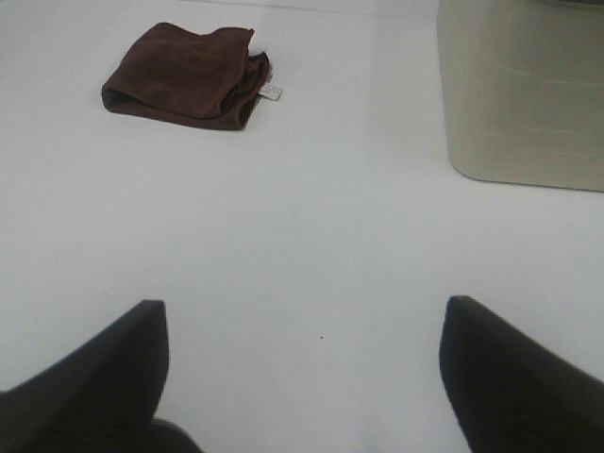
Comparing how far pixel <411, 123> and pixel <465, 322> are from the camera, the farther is pixel <411, 123>.
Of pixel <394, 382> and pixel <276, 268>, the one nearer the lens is pixel <394, 382>.
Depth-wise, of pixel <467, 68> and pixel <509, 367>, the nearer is pixel <509, 367>.
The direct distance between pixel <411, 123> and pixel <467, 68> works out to 12.8 centimetres.
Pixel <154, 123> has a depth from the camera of 53.7 centimetres.
